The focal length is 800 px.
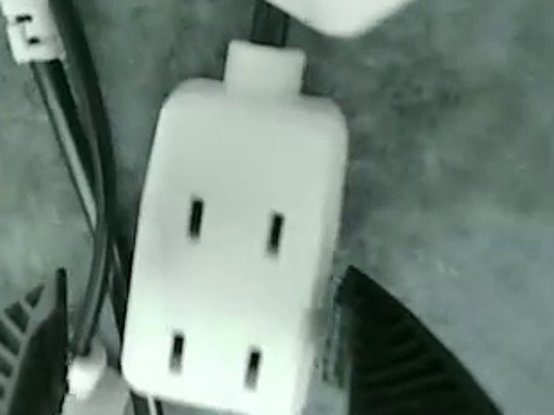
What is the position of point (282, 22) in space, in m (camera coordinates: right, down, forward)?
(0.001, -0.028, 0.122)

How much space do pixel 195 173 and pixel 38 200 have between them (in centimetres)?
4.0

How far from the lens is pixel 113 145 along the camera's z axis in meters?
0.138

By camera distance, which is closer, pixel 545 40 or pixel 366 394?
pixel 366 394

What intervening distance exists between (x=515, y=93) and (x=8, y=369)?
0.281 feet

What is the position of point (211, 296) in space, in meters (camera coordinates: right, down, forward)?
(-0.010, 0.013, 0.122)

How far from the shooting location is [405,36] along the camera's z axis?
0.422 feet

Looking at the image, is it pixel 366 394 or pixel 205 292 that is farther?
pixel 205 292

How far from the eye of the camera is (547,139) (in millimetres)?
132

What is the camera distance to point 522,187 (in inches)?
5.30

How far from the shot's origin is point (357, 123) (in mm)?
133

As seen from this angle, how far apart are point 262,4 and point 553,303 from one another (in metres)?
0.068

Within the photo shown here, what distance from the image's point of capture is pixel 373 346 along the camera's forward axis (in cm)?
10.9

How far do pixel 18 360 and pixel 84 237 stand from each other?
0.146 feet

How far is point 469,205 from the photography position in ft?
0.447

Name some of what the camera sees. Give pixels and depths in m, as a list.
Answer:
- white outlet socket [234,255]: 0.120 m

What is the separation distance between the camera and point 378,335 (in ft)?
0.364

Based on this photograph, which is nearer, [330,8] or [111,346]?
[330,8]
